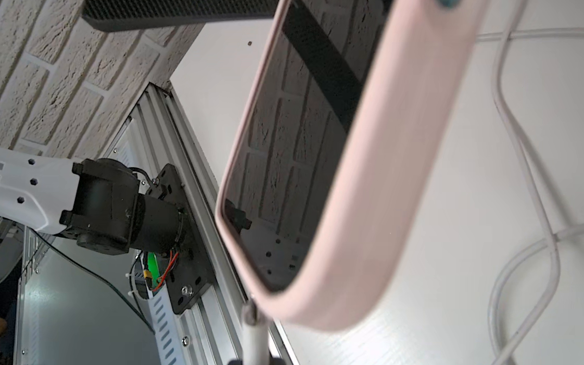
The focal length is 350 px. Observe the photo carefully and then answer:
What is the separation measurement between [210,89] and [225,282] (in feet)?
0.882

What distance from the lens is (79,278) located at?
613mm

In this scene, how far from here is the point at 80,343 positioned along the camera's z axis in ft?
1.792

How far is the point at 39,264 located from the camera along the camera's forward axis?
77.8cm

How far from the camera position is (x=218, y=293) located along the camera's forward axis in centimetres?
38.2

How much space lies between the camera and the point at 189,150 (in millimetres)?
505

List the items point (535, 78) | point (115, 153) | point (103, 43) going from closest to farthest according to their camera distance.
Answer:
point (535, 78) → point (103, 43) → point (115, 153)

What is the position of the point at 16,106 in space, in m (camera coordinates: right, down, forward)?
(-0.473, -0.121, 0.559)

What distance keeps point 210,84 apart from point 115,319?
1.166 feet

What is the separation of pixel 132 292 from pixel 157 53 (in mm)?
391

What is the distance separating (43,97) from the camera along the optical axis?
1.875 ft

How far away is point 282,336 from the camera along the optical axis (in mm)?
321

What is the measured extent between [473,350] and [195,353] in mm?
273

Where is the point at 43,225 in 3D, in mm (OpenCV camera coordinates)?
(-235, 38, 311)

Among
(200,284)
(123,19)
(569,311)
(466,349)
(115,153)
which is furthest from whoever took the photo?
(115,153)

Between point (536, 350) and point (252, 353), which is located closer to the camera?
point (252, 353)

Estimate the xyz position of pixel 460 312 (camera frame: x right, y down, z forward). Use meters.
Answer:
(0.109, 0.080, 0.242)

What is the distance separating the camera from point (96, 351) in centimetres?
50.7

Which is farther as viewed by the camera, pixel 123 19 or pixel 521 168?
pixel 521 168

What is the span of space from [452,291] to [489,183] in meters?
0.073

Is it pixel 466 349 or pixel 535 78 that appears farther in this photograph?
pixel 535 78

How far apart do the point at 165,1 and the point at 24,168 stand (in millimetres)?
290

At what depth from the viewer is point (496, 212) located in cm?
24.6
